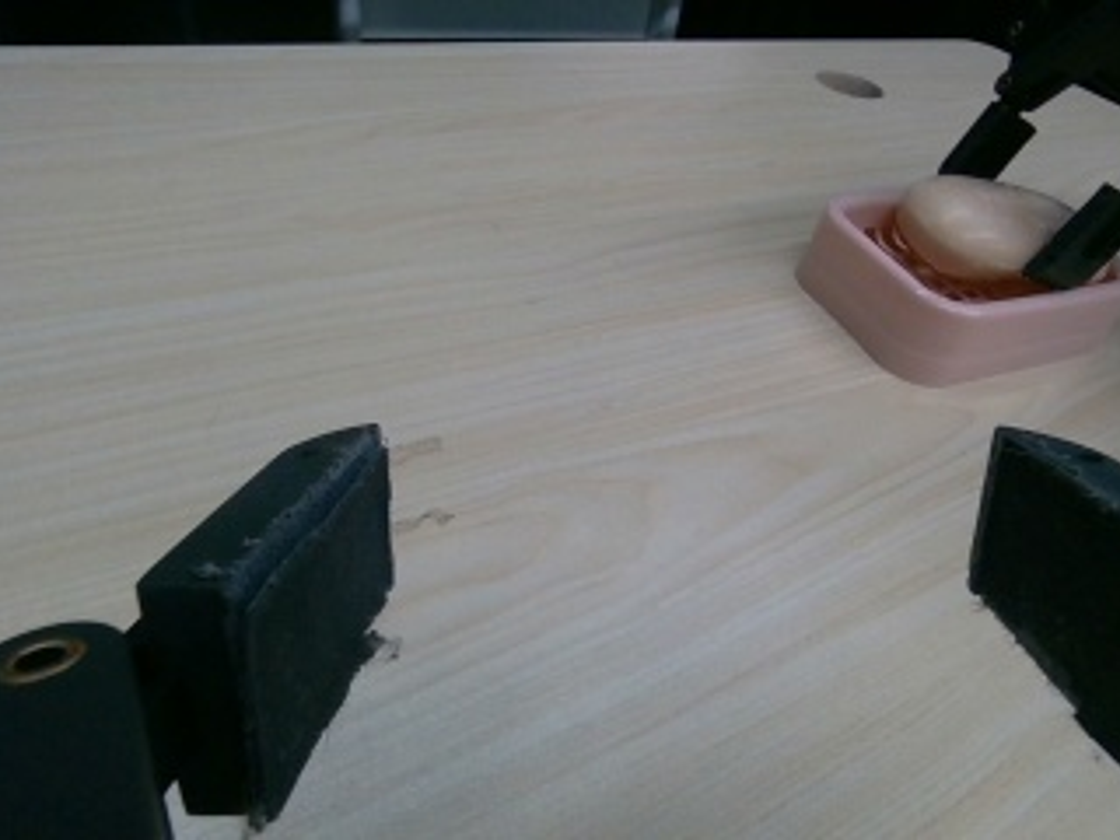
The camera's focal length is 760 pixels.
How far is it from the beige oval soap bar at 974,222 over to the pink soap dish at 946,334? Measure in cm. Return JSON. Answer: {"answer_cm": 4.9}
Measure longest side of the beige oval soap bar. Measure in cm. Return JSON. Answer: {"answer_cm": 5.5}
